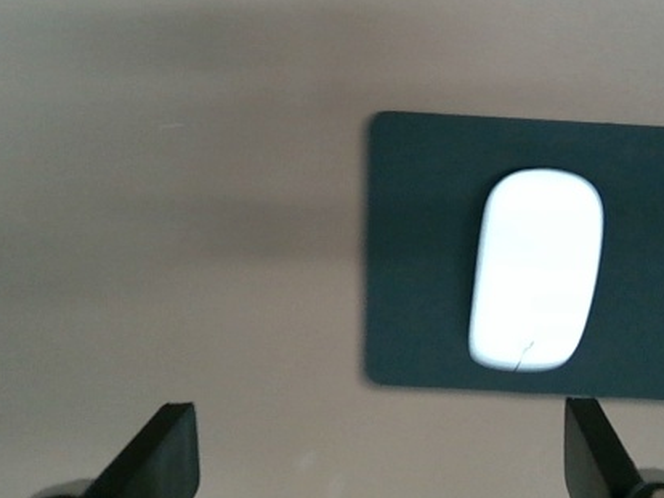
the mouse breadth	6cm
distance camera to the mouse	31cm
